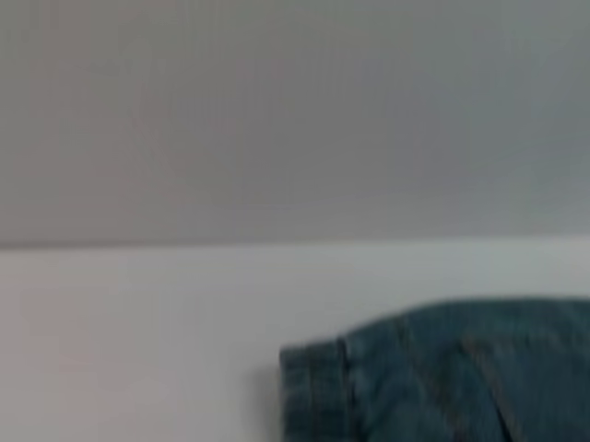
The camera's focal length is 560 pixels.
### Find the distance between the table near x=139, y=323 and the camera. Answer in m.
0.442 m

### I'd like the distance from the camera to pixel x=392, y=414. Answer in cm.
37.1 cm

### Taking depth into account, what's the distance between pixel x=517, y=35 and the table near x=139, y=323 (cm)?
36.7 cm

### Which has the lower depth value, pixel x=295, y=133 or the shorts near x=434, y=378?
the shorts near x=434, y=378

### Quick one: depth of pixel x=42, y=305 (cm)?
45.1 cm

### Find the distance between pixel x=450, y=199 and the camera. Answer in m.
0.513 m

